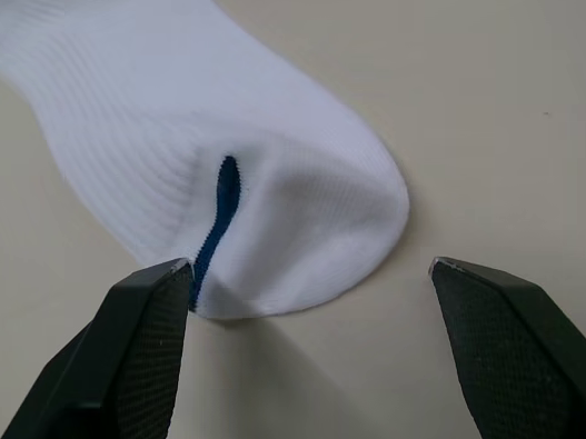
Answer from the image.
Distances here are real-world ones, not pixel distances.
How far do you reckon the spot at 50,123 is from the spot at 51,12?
0.071 m
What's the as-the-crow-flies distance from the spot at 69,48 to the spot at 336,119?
0.129 m
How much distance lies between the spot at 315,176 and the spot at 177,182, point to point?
0.040 m
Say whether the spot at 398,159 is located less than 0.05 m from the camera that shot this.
no
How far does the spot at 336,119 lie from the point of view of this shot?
0.127 m
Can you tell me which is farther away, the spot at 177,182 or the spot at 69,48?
the spot at 69,48
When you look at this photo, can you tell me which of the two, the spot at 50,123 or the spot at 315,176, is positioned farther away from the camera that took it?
the spot at 50,123
